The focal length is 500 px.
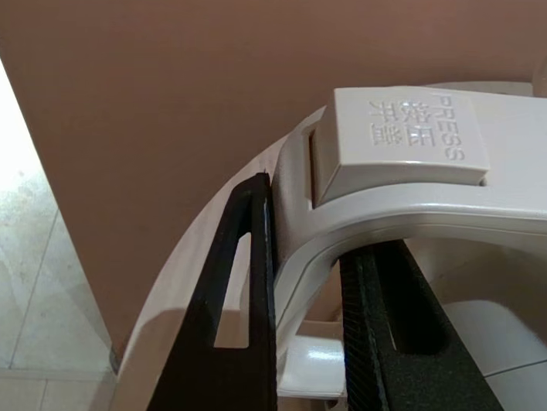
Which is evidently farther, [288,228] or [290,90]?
[290,90]

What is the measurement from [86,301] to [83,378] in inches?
6.59

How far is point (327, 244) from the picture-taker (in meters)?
0.113

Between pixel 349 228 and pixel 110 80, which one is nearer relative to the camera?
pixel 349 228

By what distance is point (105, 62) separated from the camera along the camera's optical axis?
0.452 m

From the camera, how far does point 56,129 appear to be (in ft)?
1.663

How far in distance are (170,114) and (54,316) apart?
28.83 inches

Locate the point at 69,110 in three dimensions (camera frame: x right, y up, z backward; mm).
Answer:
(-198, 92, -489)

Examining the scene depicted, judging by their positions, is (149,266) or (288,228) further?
(149,266)

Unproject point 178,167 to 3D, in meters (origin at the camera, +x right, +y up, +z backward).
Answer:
(-0.102, 0.041, -0.548)

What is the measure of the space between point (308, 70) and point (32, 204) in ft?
3.215

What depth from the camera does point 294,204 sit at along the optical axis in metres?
0.121

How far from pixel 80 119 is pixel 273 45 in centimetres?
20.5

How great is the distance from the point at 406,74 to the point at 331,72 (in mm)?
71

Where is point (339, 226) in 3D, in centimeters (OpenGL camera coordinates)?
(1.4, -0.5, -10.9)

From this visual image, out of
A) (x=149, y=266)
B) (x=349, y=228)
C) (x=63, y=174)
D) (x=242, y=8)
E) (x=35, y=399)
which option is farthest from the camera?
(x=35, y=399)

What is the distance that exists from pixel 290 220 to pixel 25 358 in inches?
41.15

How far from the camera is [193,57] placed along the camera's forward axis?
17.81 inches

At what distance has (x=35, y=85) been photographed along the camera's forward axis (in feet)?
1.531

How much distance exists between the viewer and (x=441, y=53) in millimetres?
459

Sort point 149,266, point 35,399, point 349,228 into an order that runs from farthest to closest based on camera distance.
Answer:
point 35,399 → point 149,266 → point 349,228

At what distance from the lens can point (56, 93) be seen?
1.559 feet

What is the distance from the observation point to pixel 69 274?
1109mm
